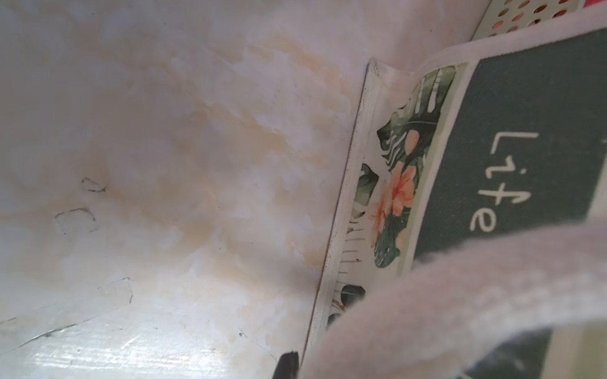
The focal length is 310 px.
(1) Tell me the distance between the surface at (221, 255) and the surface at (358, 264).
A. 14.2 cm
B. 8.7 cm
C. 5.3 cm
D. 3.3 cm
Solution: B
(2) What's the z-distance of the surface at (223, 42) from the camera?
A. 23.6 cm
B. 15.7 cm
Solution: B
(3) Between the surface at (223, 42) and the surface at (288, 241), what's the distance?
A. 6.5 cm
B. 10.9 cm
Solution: B
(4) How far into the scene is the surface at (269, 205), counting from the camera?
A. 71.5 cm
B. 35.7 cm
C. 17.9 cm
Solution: C
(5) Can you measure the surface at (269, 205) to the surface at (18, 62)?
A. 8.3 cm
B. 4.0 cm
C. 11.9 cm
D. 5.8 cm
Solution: C
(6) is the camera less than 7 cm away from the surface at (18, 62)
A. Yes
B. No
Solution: B
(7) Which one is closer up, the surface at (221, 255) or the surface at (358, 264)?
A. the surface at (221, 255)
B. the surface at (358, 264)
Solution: A
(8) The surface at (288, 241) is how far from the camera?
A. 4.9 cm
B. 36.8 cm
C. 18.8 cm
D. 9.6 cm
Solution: C
